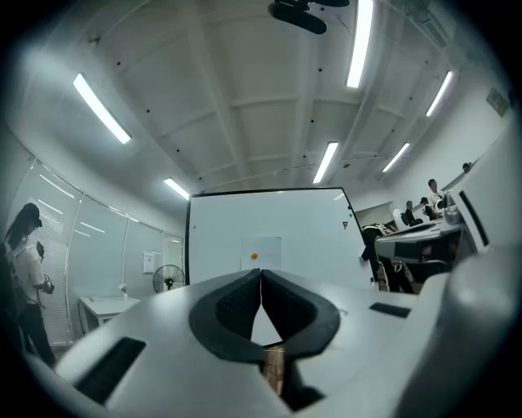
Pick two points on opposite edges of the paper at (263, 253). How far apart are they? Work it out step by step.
Actual size: about 21.7 cm
Edge pixels: (241, 253), (280, 253)
Size in the image = 280 - 241 = 39 px
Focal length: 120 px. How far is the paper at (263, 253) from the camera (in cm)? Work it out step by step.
Depth = focal length * actual size / size in the image = 120 * 21.7 / 39 = 66.8 cm
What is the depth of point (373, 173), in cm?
395.5
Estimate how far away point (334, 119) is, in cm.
236.1
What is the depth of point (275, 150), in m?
3.196
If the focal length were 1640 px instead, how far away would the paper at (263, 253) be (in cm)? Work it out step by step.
Depth = focal length * actual size / size in the image = 1640 * 21.7 / 39 = 912.5 cm
